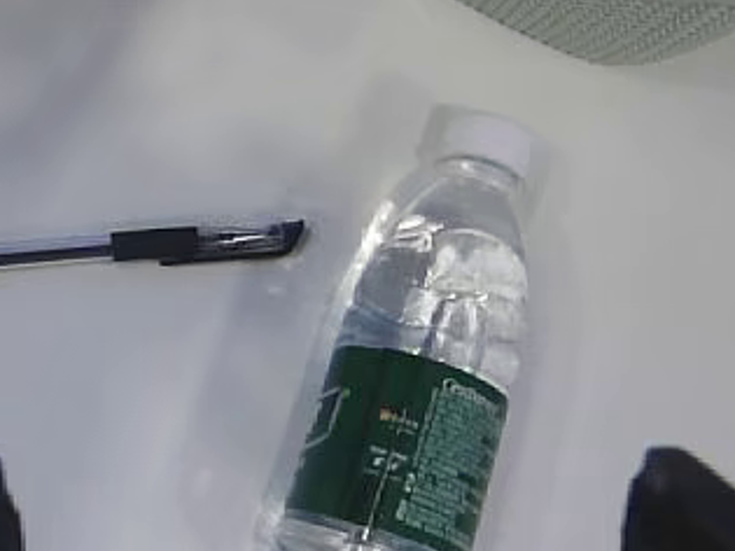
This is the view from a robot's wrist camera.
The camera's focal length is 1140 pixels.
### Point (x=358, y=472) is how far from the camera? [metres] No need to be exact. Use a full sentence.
From the lens, point (x=358, y=472) is about 0.34m away.

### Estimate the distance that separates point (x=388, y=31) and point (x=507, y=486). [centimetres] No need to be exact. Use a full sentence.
distance from point (x=388, y=31) to point (x=507, y=486) is roughly 18cm

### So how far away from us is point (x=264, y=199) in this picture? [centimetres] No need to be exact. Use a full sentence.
From the lens, point (x=264, y=199) is about 41cm away.

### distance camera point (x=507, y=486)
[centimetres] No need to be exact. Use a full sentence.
The depth of point (x=507, y=486) is 41cm.

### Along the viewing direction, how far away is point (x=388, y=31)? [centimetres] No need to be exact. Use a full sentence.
Point (x=388, y=31) appears at a camera distance of 44cm.

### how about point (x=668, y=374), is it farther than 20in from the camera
Nope

